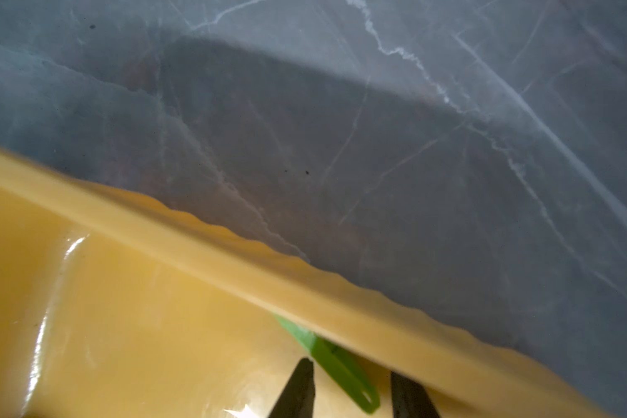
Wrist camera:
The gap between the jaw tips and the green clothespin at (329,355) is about 0.9cm.
